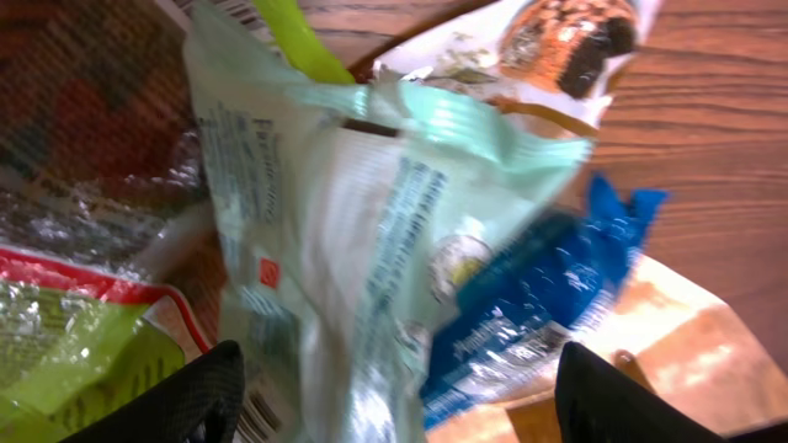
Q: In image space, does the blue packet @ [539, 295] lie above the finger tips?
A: Yes.
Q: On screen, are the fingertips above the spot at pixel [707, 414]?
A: Yes.
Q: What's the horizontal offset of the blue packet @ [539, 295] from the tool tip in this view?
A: 3.4 cm to the right.
